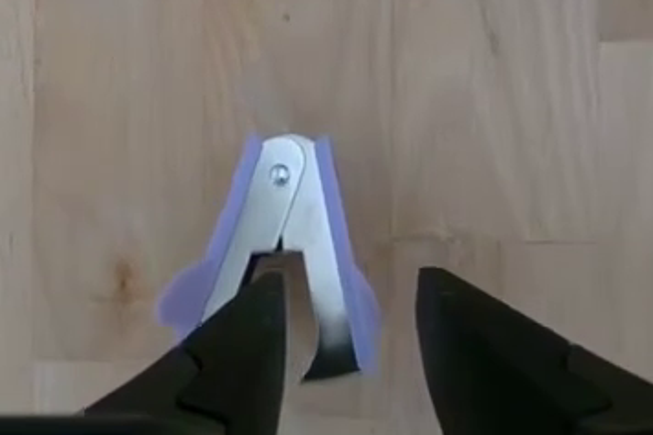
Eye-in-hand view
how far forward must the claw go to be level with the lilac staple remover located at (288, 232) 28 mm ahead.
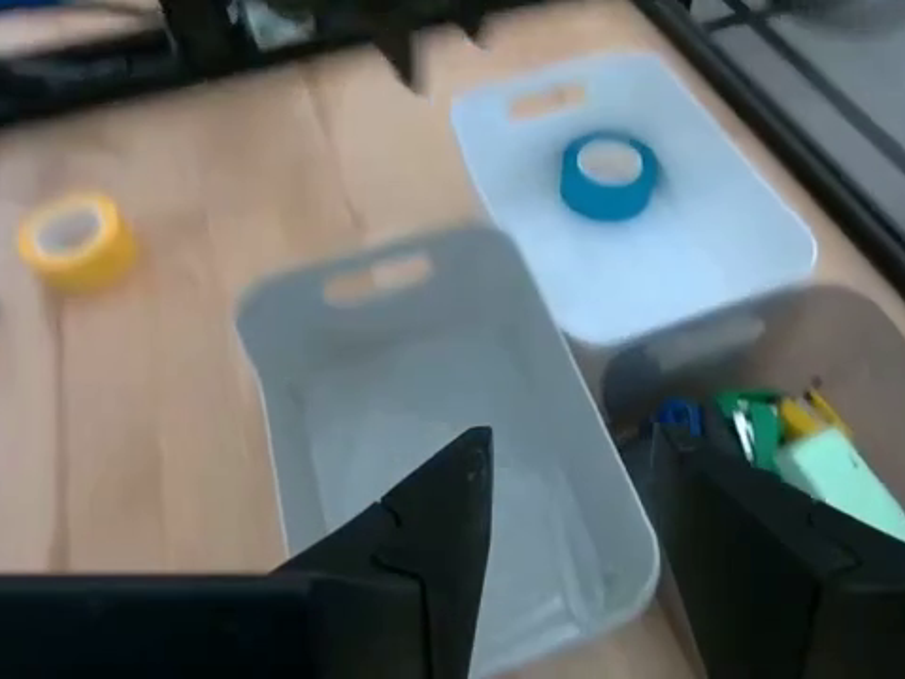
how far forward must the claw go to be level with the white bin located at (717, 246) 274 mm ahead.
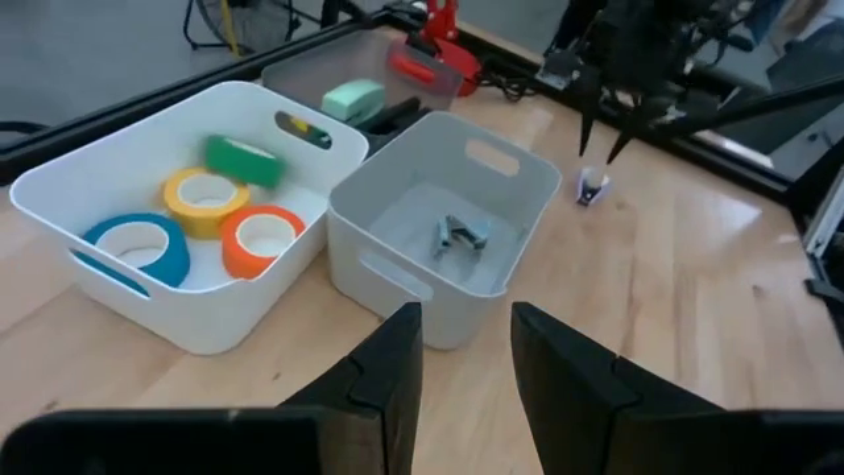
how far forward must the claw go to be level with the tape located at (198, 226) 206 mm ahead.
